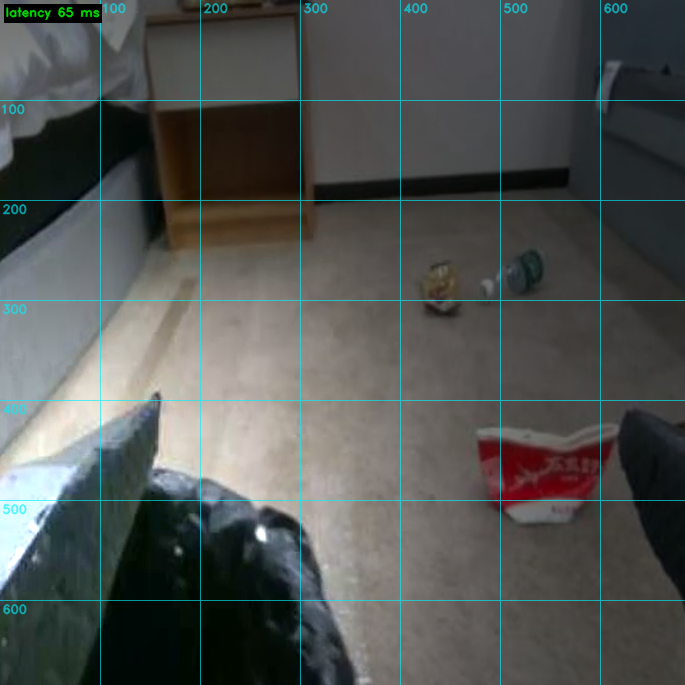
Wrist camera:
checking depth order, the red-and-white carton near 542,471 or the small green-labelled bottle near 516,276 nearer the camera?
The red-and-white carton
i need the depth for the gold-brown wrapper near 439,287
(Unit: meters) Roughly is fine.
Around 1.3 m
